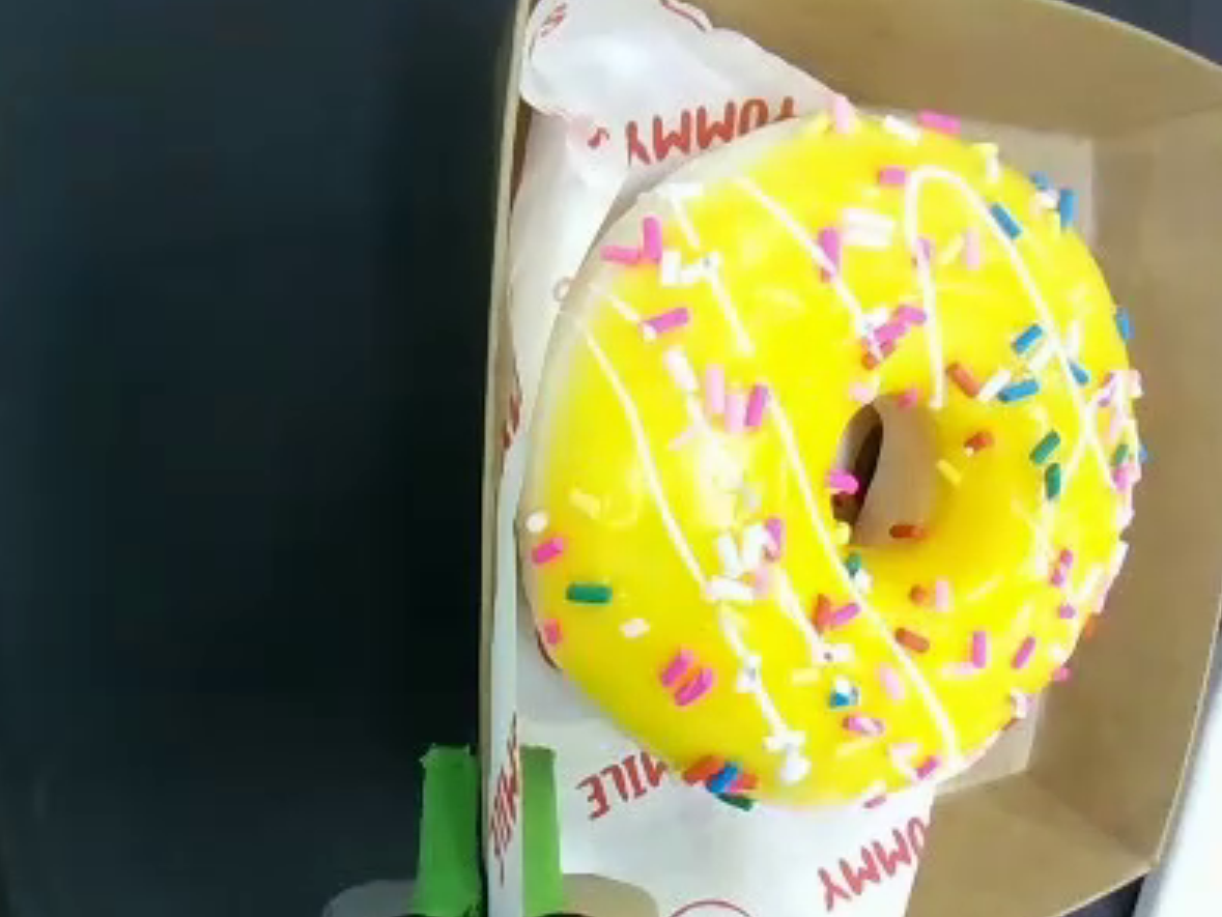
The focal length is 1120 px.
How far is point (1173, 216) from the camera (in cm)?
15.8
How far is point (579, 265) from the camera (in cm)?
11.3
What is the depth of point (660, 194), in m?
0.111
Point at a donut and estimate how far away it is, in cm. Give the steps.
Location: (828, 505)
Edge pixels: (773, 801), (895, 115)
Size in pixels = √((895 - 773)² + (801 - 115)²) = 697 px
True size ≈ 7.9 cm
Depth = focal length × true size / size in pixels = 1120 × 7.9 / 697 = 12.7 cm
